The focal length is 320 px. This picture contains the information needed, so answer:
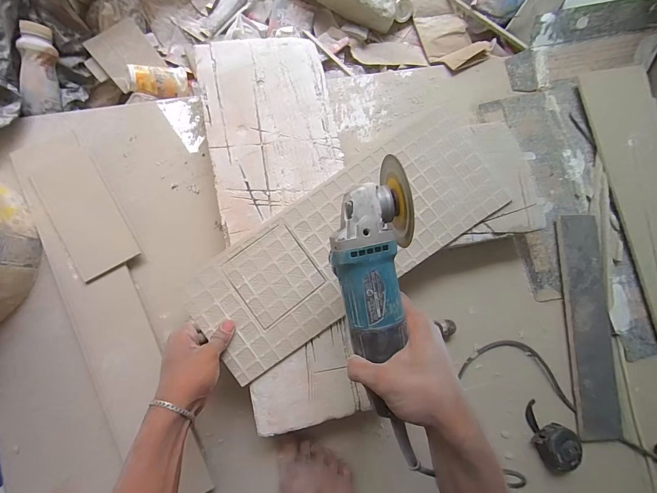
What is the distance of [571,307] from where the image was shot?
572mm

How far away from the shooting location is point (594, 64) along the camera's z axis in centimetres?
61.3

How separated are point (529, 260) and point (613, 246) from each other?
155mm

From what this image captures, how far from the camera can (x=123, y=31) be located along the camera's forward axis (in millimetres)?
577

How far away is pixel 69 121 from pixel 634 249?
1014 millimetres

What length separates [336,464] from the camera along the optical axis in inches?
19.73

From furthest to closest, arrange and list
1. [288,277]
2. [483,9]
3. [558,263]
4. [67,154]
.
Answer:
[483,9] > [558,263] > [67,154] > [288,277]

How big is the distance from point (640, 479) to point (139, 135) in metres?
1.042

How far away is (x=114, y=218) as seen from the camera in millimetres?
516

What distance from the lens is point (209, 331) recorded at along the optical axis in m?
0.445

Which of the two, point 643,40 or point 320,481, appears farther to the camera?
point 643,40

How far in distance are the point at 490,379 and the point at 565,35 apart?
0.650 metres

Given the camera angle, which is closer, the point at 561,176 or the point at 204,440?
the point at 204,440

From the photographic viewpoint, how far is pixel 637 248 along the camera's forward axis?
0.590m

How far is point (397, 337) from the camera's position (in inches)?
13.03

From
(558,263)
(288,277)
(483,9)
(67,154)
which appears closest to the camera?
(288,277)

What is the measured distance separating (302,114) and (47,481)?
0.655 meters

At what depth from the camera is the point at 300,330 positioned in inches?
18.17

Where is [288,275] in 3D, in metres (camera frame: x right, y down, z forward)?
(-0.058, 0.042, 0.469)

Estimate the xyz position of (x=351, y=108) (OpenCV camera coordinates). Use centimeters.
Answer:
(4.2, -25.6, 59.8)

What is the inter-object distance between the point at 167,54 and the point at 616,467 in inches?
43.77

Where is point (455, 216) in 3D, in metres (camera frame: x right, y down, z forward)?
(0.199, -0.046, 0.505)

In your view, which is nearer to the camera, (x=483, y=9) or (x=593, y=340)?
(x=593, y=340)
